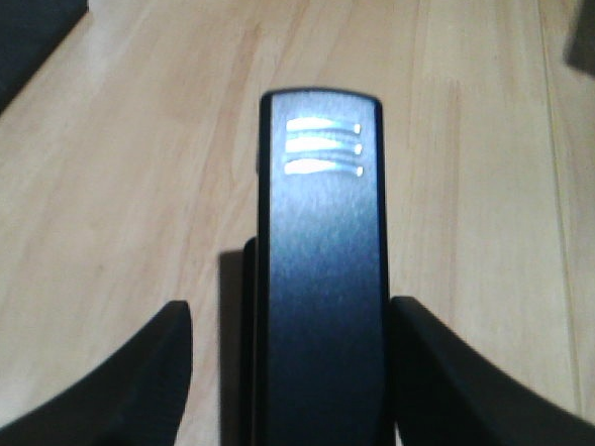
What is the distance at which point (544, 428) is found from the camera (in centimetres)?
6.8

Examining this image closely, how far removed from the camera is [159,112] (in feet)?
0.84

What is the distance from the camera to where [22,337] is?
0.622ft

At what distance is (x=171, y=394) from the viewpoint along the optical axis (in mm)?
96

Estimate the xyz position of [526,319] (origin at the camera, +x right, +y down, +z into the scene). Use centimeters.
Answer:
(9.2, 3.9, 20.3)

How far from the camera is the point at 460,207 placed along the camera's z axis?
231 millimetres

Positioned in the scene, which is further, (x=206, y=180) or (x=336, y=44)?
(x=336, y=44)

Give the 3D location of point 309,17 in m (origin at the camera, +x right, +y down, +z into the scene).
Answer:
(0.008, -0.129, 0.311)

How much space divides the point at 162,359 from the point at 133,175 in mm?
161

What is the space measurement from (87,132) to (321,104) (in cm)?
16.5

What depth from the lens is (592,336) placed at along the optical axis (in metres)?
0.20

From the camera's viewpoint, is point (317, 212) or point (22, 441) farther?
point (317, 212)

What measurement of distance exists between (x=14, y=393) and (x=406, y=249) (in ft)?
0.53

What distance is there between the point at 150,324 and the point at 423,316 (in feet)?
0.18

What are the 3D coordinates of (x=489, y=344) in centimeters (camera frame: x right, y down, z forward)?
(7.4, 4.7, 19.6)

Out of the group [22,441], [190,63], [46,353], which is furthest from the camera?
[190,63]

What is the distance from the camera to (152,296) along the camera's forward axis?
0.20m

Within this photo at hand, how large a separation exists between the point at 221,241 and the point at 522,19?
0.815 ft

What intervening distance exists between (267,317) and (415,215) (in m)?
0.14

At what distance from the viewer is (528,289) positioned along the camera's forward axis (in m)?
0.21

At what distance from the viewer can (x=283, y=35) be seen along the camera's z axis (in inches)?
11.77

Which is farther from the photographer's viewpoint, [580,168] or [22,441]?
[580,168]

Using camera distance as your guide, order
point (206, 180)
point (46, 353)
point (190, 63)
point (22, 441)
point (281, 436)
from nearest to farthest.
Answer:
point (22, 441) < point (281, 436) < point (46, 353) < point (206, 180) < point (190, 63)
